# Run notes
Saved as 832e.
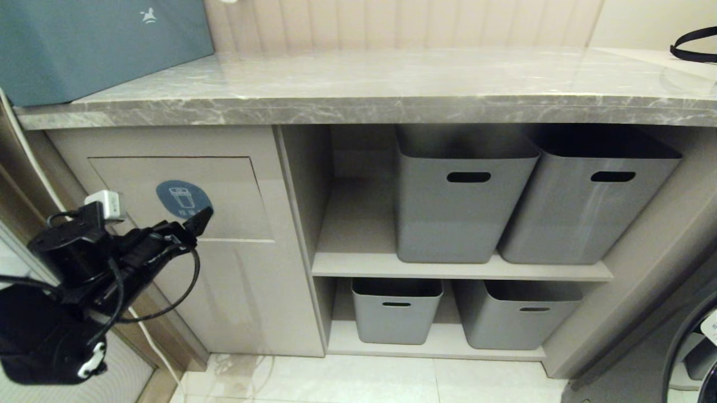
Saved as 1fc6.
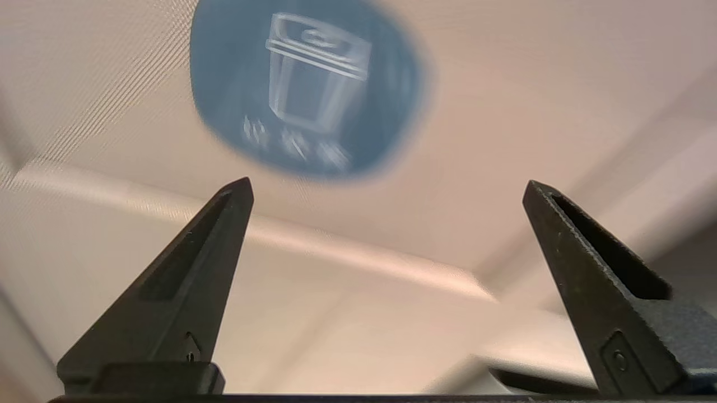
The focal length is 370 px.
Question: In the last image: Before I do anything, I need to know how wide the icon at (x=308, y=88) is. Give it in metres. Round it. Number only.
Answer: 0.04

